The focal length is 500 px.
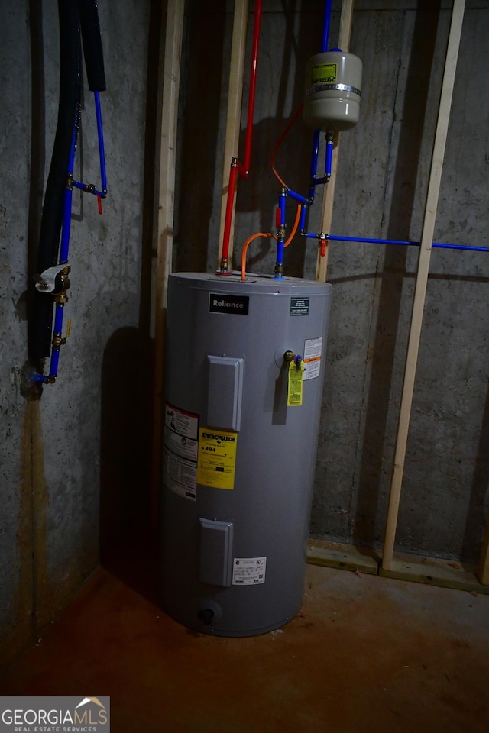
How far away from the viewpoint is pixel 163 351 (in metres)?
2.13

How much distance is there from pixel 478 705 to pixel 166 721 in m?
0.95

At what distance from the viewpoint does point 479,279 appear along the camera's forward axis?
206cm

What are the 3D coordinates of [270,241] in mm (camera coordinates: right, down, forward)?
(116, -549, 2191)

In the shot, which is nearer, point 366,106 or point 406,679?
point 406,679

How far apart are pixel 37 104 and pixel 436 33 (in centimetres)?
153

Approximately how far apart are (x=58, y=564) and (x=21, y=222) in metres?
1.18

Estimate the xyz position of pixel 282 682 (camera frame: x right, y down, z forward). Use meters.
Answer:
(0.12, 1.00, 1.58)

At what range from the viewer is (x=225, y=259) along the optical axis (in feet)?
6.02

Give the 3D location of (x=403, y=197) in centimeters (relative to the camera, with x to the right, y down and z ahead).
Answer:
(66, -70, 206)

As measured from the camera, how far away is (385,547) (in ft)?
7.02

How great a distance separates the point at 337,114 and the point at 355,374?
1.05m

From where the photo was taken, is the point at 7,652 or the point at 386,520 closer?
the point at 7,652

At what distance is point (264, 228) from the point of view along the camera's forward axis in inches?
85.9

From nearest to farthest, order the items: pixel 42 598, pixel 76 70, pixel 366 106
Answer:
pixel 76 70, pixel 42 598, pixel 366 106

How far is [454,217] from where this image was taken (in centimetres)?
203

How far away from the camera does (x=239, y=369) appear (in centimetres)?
155

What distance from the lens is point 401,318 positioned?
7.05ft

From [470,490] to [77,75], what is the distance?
7.11ft

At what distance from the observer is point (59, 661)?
159cm

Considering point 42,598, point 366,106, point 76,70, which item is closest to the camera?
point 76,70

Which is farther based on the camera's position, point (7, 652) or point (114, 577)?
point (114, 577)

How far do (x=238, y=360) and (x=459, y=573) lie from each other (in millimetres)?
1480
